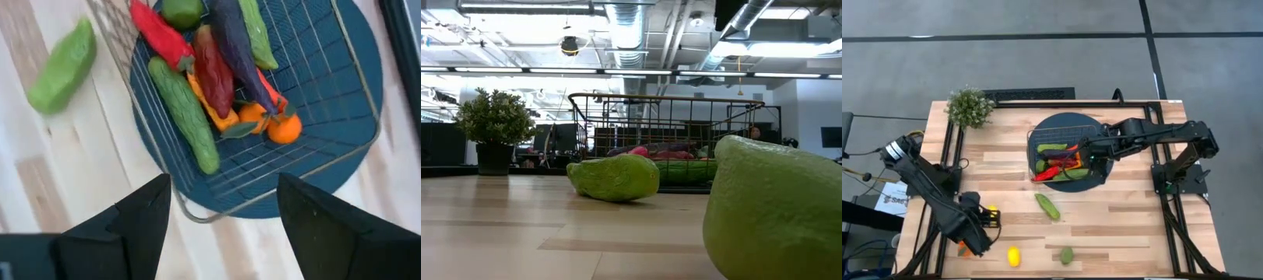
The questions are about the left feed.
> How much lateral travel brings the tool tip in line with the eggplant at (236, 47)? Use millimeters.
right by 29 millimeters
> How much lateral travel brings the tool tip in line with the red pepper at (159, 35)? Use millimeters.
left by 64 millimeters
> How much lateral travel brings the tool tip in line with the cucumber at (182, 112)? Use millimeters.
left by 36 millimeters
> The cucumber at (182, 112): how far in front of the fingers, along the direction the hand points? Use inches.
about 8.6 inches
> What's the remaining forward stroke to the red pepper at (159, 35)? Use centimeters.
about 24.0 centimeters
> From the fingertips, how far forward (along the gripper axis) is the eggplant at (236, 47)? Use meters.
about 0.220 meters
